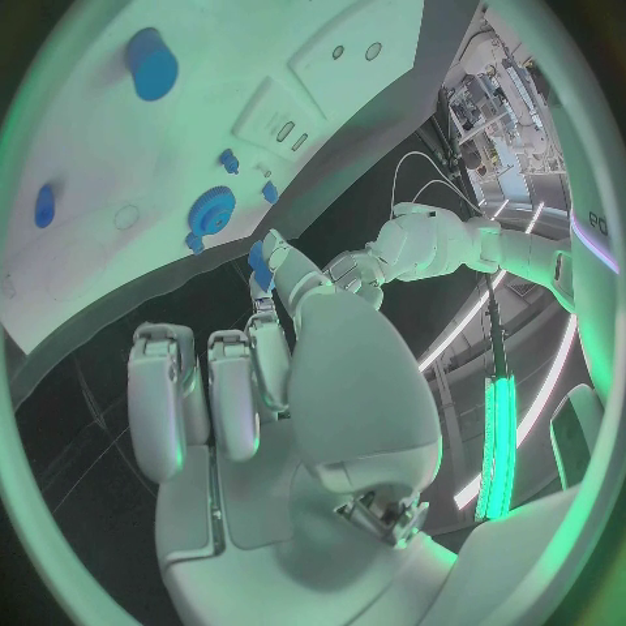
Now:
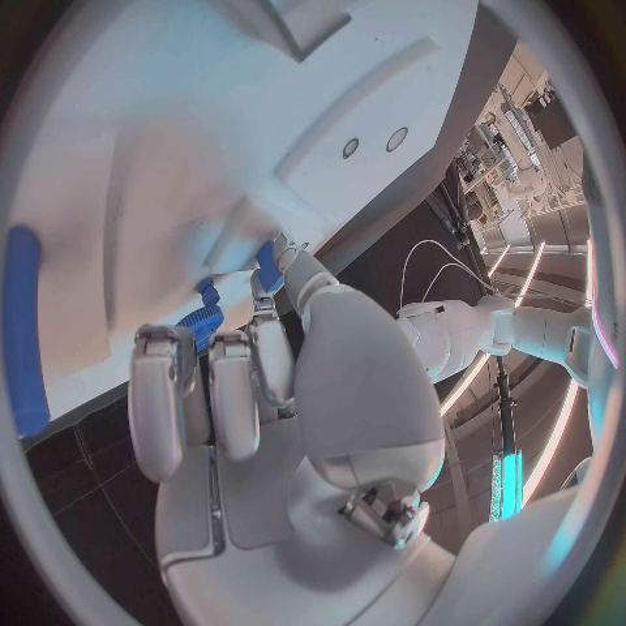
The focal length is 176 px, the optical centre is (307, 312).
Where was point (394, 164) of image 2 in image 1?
[377, 78]
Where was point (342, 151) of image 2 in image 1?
[332, 54]
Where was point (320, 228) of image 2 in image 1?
[317, 125]
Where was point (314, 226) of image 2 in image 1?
[313, 120]
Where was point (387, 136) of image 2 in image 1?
[366, 48]
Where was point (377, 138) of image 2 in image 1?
[358, 49]
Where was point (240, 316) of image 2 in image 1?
[247, 219]
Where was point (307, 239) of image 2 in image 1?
[307, 131]
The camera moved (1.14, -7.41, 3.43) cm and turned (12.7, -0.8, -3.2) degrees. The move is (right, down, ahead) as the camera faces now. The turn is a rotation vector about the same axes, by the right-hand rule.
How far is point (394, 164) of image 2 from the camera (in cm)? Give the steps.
Same point in image 1: (377, 78)
Lens distortion: too large to triangulate
Estimated depth ≈ 13.9 cm
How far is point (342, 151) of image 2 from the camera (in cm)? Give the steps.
Same point in image 1: (332, 54)
Lens distortion: too large to triangulate
Estimated depth ≈ 8.7 cm
